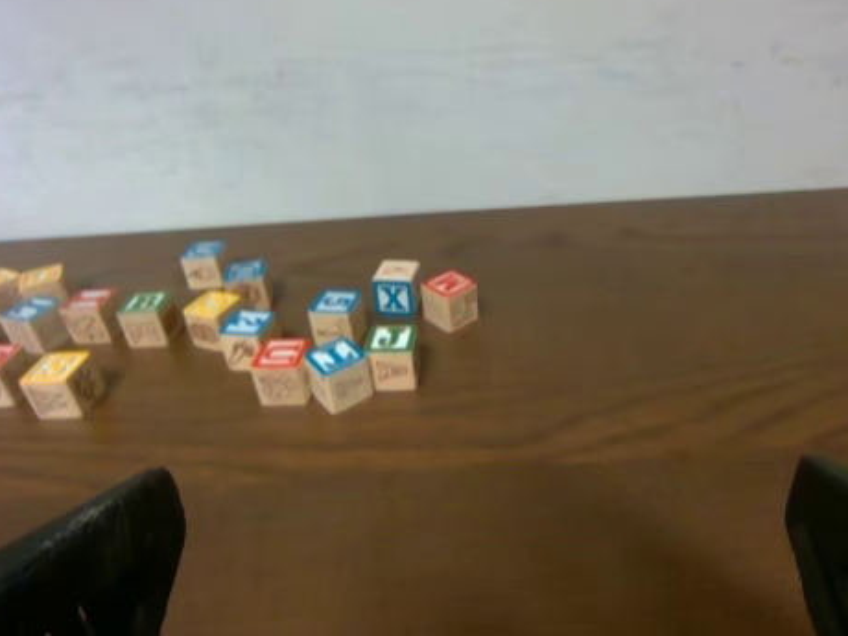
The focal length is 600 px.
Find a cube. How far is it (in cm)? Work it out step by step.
Pixel: (277, 367)
Endpoints: (281, 340), (281, 404)
Span in pixels = 404 - 340 = 64 px
True span ≈ 4.0 cm
Distance = focal length * true span / span in pixels = 600 * 4.0 / 64 = 37.5 cm
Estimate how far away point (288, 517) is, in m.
0.301
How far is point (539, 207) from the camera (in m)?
0.614
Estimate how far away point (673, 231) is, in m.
0.548
